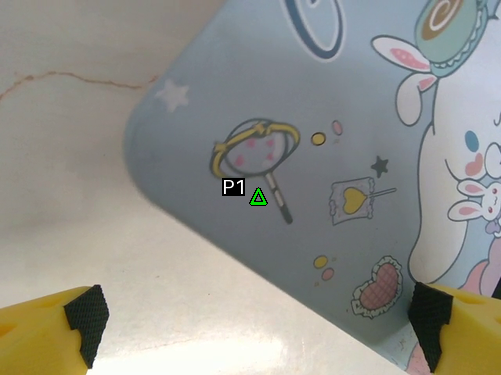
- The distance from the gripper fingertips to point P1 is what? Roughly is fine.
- I estimate 0.03 metres.
